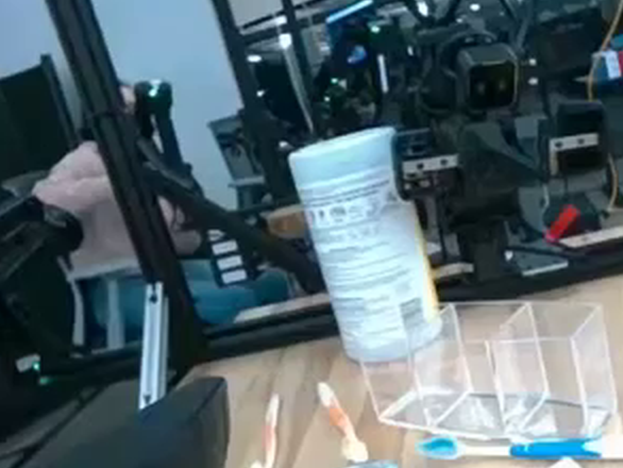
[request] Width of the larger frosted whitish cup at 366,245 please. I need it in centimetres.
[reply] About 10.1 cm
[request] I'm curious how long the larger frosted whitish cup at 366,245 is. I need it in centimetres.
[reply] About 21.5 cm
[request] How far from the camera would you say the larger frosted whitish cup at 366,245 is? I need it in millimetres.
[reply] About 639 mm
